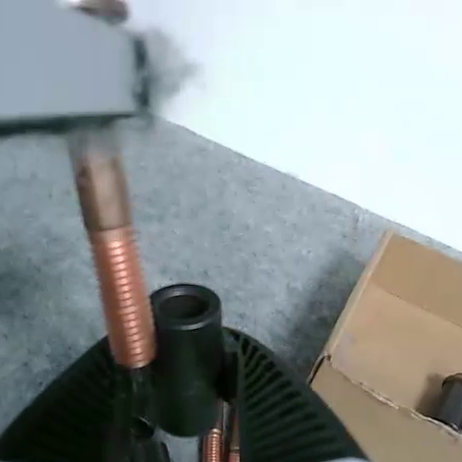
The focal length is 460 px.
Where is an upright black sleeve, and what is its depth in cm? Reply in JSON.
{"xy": [183, 341], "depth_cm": 10.6}
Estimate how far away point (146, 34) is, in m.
0.522
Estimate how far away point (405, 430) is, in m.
0.212
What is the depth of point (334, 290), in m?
0.350
